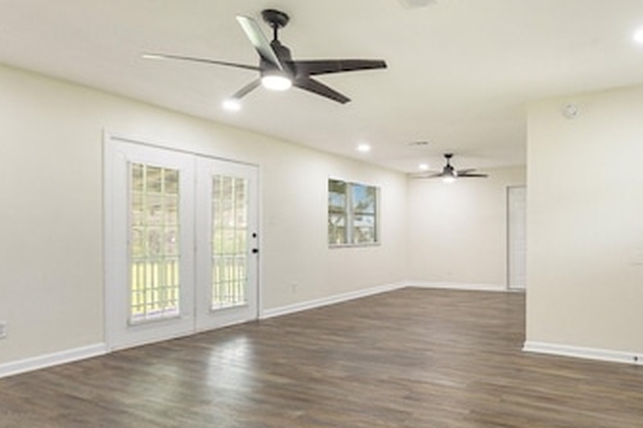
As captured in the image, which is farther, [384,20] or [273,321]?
[273,321]

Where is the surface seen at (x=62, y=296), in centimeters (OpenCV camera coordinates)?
(-230, 80, 479)

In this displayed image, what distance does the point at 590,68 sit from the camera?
3.32m

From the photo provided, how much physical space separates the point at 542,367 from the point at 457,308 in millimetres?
3280

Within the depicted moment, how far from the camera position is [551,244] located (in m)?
4.05

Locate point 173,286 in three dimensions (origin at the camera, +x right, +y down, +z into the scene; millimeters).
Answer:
(-1599, 871, 5662)

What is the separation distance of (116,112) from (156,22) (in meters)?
2.13

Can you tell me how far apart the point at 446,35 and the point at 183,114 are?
364 centimetres

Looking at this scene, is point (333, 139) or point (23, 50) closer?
point (23, 50)

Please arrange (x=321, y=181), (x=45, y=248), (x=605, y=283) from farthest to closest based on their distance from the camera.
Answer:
(x=321, y=181) > (x=45, y=248) > (x=605, y=283)

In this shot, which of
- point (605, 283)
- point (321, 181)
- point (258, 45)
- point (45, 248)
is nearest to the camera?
point (258, 45)

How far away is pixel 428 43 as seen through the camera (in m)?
3.18

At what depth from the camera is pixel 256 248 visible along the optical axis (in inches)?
260

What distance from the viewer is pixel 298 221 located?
288 inches

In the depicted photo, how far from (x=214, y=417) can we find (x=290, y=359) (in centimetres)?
135

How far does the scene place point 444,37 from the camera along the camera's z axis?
10.1 ft

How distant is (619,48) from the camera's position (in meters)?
2.93

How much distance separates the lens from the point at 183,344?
5273 mm

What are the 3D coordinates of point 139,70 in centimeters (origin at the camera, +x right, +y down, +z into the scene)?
(-146, -122, 435)

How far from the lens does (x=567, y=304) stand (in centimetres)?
395

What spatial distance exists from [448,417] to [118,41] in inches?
140

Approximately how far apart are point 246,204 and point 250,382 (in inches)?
124

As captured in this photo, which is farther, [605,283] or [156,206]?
[156,206]
